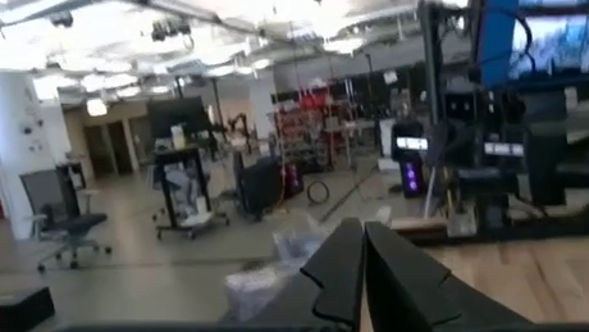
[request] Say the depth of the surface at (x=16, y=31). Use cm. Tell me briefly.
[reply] Relative to the camera, the surface at (x=16, y=31) sits at a depth of 425.2 cm.
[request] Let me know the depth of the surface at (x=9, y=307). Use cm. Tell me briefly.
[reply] From the lens, the surface at (x=9, y=307) is about 255.5 cm away.
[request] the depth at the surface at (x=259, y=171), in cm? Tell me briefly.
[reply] Along the camera's viewing axis, the surface at (x=259, y=171) is 384.8 cm out.
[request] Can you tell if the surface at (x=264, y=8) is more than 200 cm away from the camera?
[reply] yes
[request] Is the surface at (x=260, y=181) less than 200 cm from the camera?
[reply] no
